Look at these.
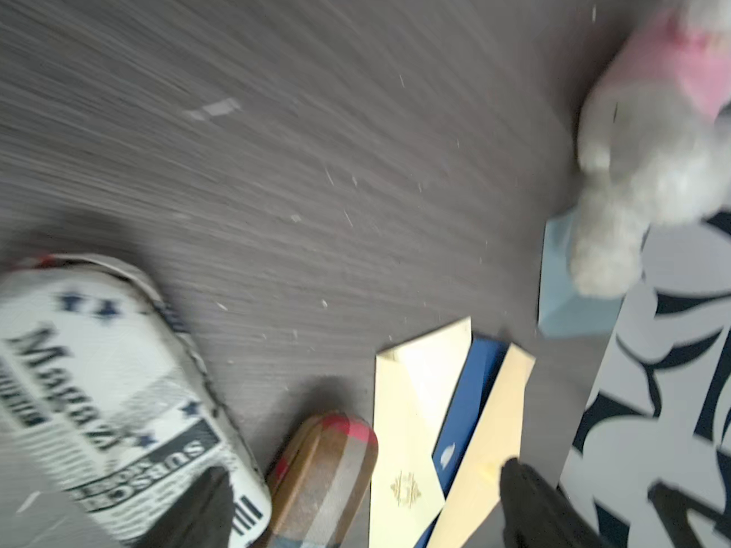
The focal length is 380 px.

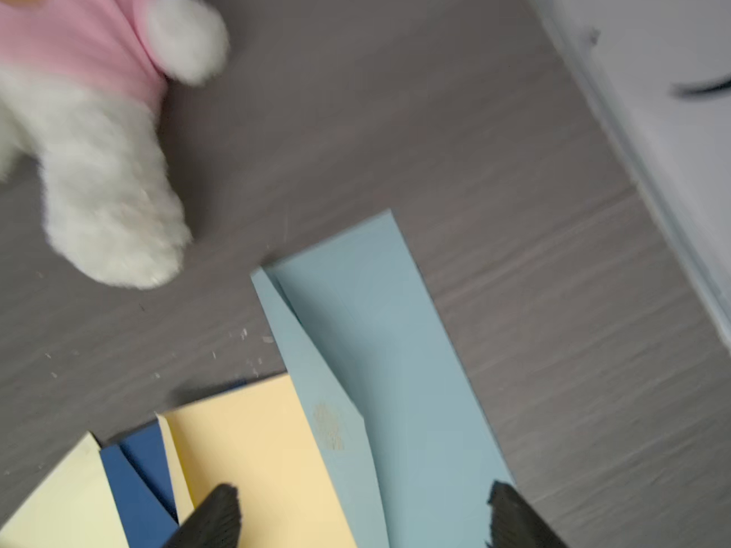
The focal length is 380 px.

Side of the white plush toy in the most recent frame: left.
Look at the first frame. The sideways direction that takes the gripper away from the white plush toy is left.
